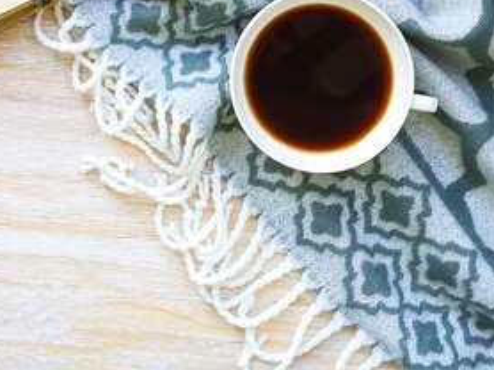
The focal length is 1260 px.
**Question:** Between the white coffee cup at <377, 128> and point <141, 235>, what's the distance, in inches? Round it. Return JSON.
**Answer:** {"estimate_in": 5}

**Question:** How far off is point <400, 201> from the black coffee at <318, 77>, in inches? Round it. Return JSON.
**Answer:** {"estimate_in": 3}

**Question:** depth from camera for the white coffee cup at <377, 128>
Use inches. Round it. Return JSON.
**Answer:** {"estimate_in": 25}

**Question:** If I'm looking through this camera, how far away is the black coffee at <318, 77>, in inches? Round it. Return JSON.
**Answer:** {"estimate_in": 25}

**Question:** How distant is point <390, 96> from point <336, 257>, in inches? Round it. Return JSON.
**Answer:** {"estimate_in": 3}

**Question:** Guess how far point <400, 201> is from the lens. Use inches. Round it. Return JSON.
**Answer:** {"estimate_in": 25}

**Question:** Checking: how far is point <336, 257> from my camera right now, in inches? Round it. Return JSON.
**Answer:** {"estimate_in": 25}

